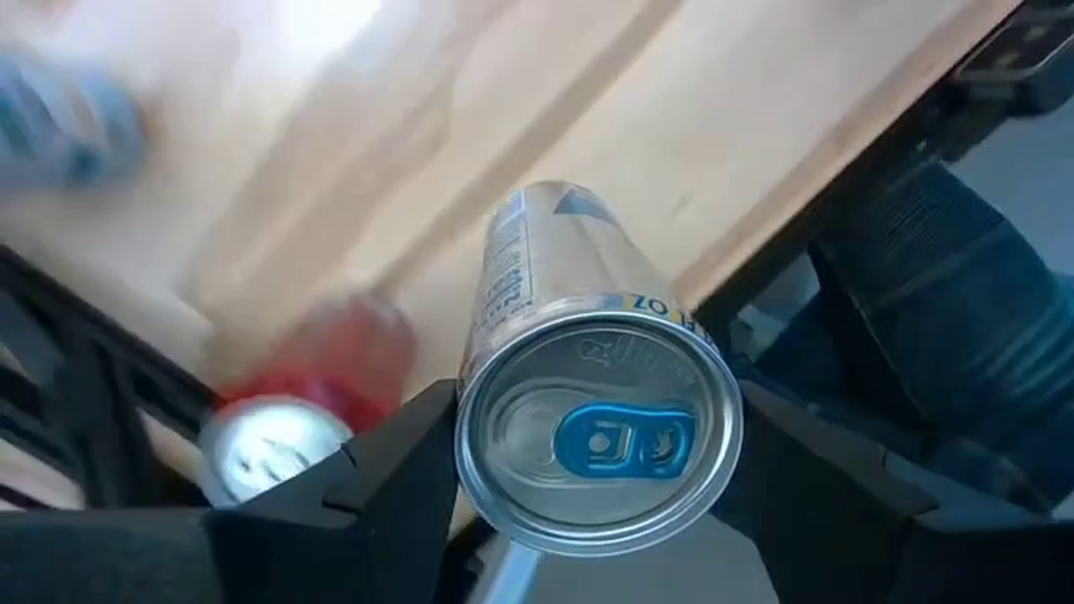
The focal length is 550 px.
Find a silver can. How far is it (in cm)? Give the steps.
Location: (598, 430)
Edge pixels: (468, 349), (741, 404)
Span in pixels = sqrt((741 - 468)^2 + (404 - 349)^2) = 278 px
Actual span ≈ 4.8 cm
Distance = focal length * actual span / span in pixels = 550 * 4.8 / 278 = 9.5 cm
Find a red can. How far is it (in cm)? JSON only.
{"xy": [338, 363], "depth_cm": 22.5}
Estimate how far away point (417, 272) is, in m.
0.294
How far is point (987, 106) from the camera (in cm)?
26.9
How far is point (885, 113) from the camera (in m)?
0.300
